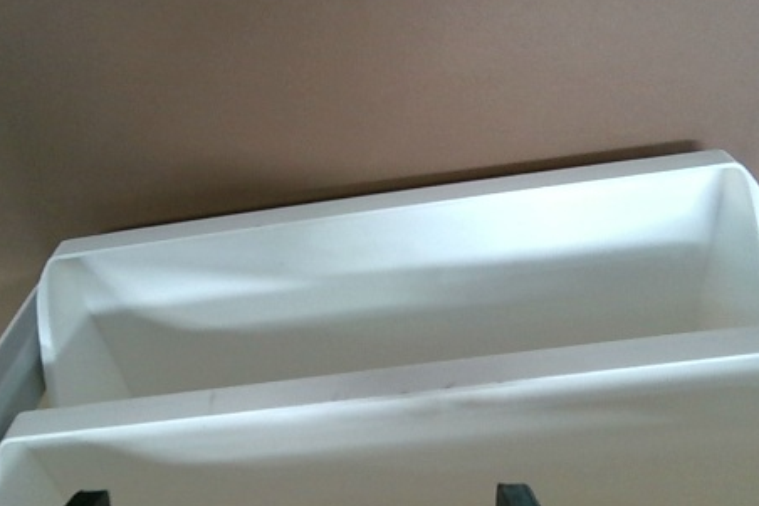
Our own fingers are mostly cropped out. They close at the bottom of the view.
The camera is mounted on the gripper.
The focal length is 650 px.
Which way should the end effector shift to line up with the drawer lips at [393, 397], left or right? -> Right.
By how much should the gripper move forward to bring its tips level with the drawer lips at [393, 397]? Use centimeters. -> 2.7 cm.
